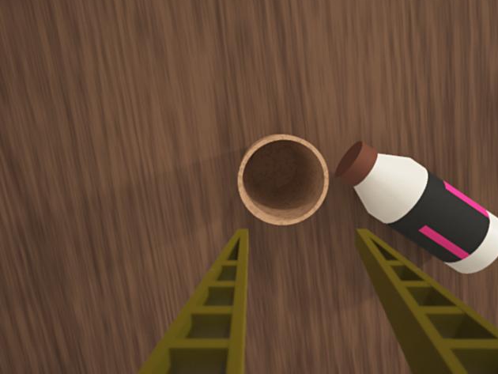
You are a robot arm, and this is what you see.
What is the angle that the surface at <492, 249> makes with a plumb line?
About 85 degrees.

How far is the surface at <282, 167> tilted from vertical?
About 90 degrees.

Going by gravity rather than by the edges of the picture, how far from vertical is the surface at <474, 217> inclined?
About 56 degrees.

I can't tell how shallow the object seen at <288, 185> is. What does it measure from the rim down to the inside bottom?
About 0.07 metres.

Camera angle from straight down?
About 10 degrees.

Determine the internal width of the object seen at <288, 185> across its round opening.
About 0.05 metres.

